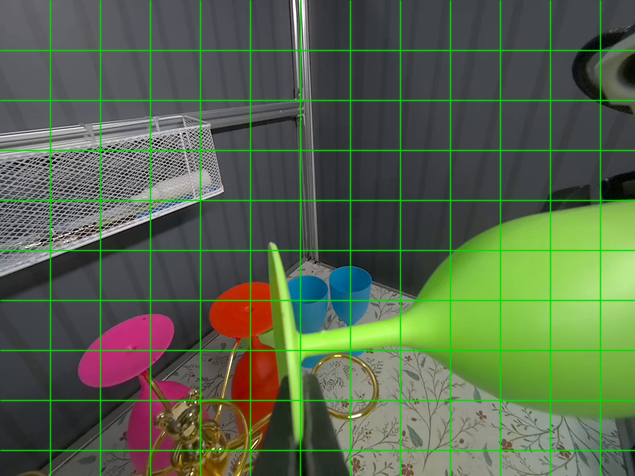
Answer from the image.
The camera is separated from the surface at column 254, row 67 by 60.8 centimeters.
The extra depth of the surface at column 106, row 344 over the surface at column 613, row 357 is 15.4 centimeters.
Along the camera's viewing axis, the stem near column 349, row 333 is 9.3 centimeters out.
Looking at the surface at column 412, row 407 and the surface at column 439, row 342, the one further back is the surface at column 412, row 407.
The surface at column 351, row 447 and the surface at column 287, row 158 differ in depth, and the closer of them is the surface at column 351, row 447.
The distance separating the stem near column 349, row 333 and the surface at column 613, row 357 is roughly 6.9 centimeters.
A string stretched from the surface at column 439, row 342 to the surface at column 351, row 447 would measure 44.5 centimeters.
